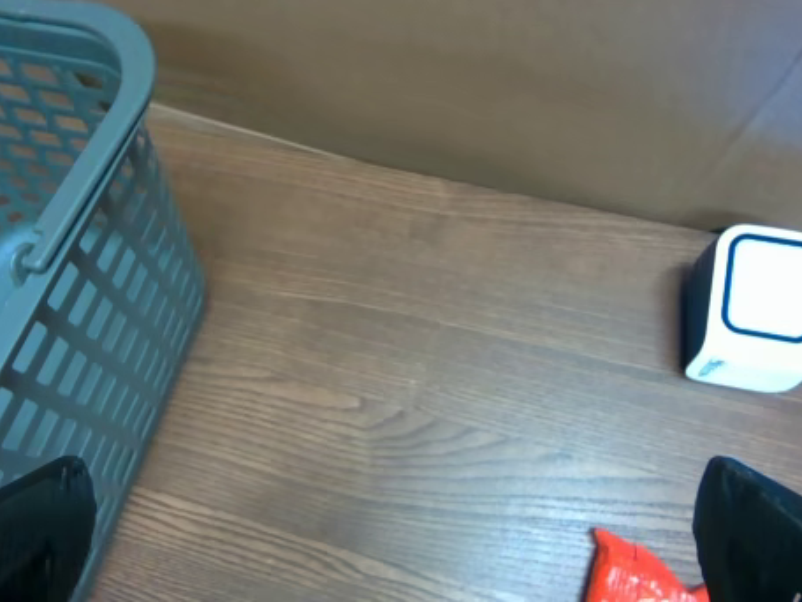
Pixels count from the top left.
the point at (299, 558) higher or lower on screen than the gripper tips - Lower
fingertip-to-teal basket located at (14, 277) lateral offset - Left: 18 cm
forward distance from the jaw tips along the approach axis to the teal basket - 18 cm
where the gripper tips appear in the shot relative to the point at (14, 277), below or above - Below
